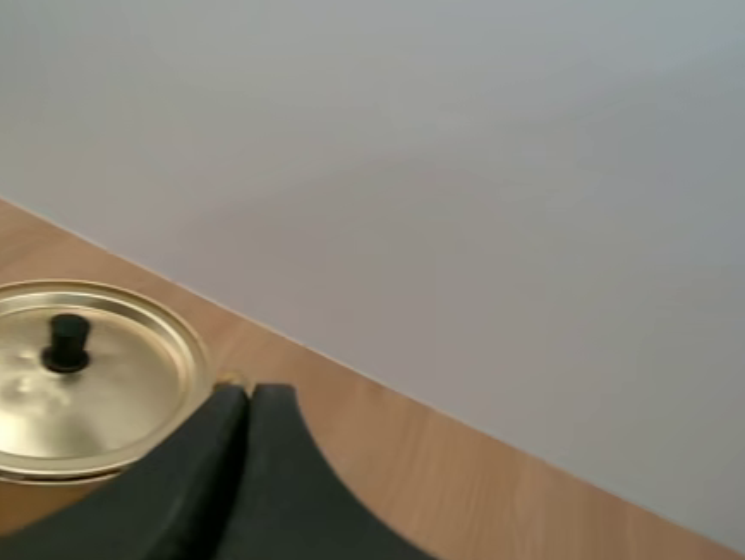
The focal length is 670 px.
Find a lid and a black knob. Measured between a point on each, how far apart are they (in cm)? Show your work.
Lid: at (35, 380), depth: about 35.5 cm
Black knob: at (64, 356), depth: about 36.3 cm
Offset in the image plane: about 1.7 cm
Depth offset = 36.3 - 35.5 = 0.8 cm
Total distance = sqrt(offset in the image plane^2 + depth offset^2) = sqrt(1.7^2 + 0.8^2) = 1.9 cm
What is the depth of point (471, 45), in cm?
45.2
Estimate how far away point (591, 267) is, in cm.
46.9
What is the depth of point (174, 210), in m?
0.59
